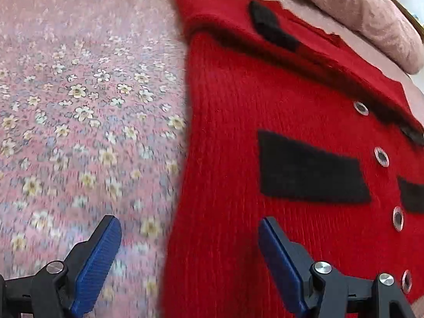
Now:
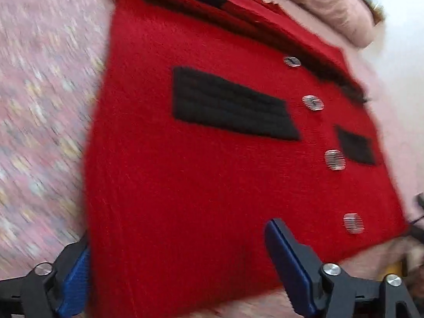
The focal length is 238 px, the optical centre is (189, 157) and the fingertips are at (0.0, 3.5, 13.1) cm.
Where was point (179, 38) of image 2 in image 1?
[255, 88]
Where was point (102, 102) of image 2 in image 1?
[185, 172]
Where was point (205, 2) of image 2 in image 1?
[279, 44]
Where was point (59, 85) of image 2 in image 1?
[135, 150]
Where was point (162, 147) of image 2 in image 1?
[248, 227]
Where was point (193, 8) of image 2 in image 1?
[267, 51]
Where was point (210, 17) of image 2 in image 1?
[283, 61]
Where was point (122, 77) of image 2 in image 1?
[204, 142]
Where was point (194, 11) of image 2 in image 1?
[267, 54]
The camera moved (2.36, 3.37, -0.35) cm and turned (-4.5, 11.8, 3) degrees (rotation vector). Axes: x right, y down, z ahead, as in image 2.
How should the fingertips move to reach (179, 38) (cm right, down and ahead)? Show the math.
Match in image 1: (255, 88)
Lens distortion: too large to triangulate
Depth by eye ~ 18.9 cm
Right of the camera ~ -0.9 cm
Down from the camera ~ -10.4 cm
Offset = (right, down, depth) - fingertips = (-0.9, -10.4, 18.9) - (0.0, 3.5, 13.1) = (-0.9, -13.9, 5.8) cm
Is that point where the fingertips would close? no
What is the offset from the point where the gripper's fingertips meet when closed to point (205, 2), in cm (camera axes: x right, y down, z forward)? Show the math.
Match in image 1: (279, 44)
Lens distortion: too large to triangulate
Depth by eye ~ 21.6 cm
Right of the camera ~ 1.8 cm
Down from the camera ~ -16.8 cm
Offset = (right, down, depth) - fingertips = (1.8, -16.8, 21.6) - (0.0, 3.5, 13.1) = (1.8, -20.3, 8.5) cm
Is that point where the fingertips would close? no
